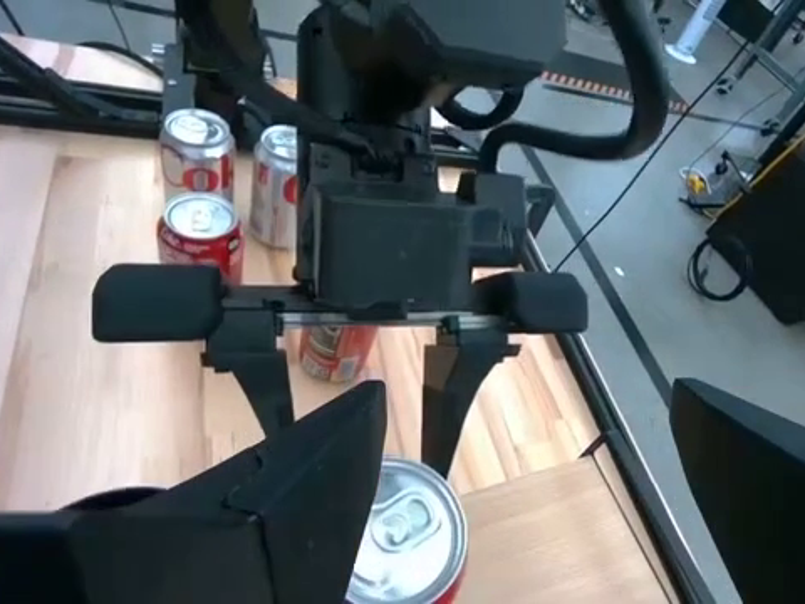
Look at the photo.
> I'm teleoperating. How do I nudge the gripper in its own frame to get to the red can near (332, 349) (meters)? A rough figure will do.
It's 0.14m left, 0.15m down and 0.34m forward.
